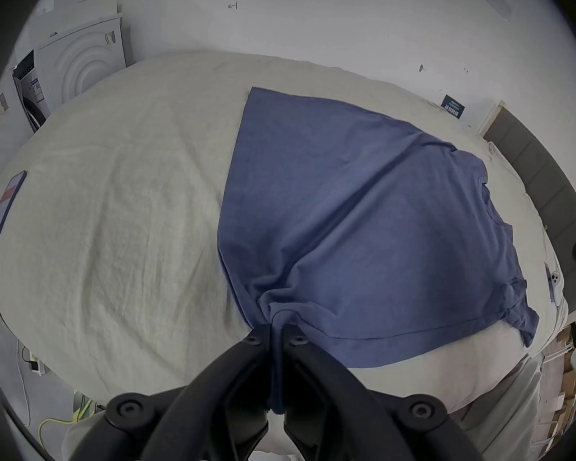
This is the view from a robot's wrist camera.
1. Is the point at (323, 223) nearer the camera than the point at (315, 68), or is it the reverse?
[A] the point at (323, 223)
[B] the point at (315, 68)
[A]
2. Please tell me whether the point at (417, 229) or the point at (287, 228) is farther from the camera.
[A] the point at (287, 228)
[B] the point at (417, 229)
[B]
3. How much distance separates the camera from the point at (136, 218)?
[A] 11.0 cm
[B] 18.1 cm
[B]
